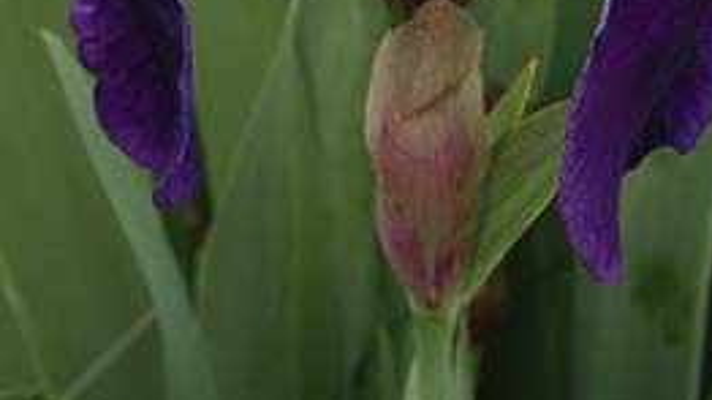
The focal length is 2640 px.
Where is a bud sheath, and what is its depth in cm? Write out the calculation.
Position in the image: (428, 145)
Edge pixels: (425, 303), (430, 1)
Size in pixels = sqrt((430 - 425)**2 + (303 - 1)**2) = 302 px
True size ~ 4.1 cm
Depth = focal length * true size / size in pixels = 2640 * 4.1 / 302 = 35.8 cm
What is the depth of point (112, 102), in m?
0.358
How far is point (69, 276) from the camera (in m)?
0.462
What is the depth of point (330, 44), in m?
0.476
